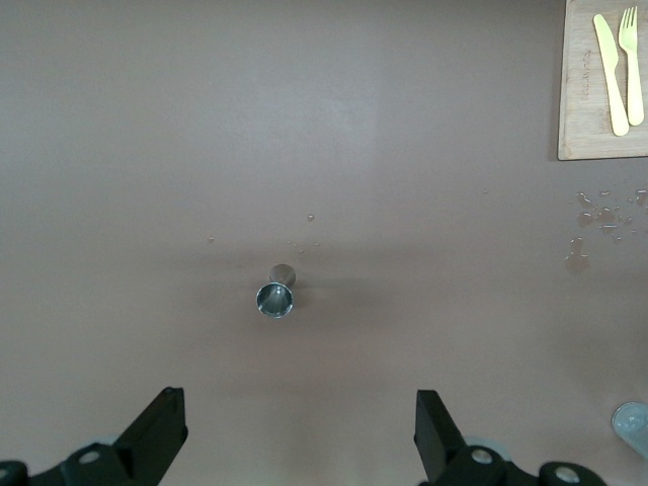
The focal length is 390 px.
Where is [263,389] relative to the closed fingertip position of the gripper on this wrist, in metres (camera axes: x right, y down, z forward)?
(-0.097, 0.176, 0.493)

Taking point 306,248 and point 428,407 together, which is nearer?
point 428,407

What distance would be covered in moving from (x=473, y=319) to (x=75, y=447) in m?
0.708

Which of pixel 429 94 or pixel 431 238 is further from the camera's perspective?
pixel 431 238

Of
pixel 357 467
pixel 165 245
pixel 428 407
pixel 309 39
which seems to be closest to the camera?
pixel 428 407

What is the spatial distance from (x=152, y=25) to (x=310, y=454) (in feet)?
2.360

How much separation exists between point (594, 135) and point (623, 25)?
0.479ft

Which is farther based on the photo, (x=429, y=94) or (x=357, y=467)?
(x=357, y=467)

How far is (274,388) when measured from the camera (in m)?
0.658

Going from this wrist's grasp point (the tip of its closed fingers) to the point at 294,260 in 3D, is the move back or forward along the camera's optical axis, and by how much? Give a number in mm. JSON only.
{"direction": "forward", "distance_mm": 451}

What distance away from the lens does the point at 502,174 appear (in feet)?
1.967

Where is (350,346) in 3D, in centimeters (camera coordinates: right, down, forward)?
(3.8, 16.4, 64.8)

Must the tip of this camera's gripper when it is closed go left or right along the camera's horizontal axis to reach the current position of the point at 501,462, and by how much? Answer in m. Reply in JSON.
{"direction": "right", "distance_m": 0.054}

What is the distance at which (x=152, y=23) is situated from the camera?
1.772 ft

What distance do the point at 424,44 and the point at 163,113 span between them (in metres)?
0.389

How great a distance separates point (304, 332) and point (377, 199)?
0.798ft

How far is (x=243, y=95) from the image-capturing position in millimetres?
564

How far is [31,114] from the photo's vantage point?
55.8cm

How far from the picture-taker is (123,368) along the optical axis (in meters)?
0.640

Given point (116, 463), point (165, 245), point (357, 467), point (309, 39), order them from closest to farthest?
point (116, 463) → point (309, 39) → point (165, 245) → point (357, 467)

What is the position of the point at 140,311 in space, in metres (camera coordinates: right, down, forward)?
(-0.299, 0.102, 0.622)

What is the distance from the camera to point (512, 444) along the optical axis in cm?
69.8

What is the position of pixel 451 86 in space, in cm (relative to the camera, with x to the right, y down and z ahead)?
(18.1, -23.5, 57.1)

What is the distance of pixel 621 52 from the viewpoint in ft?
1.808

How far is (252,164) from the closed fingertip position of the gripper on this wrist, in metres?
0.470

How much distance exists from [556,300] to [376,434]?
15.03 inches

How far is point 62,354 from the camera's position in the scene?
632mm
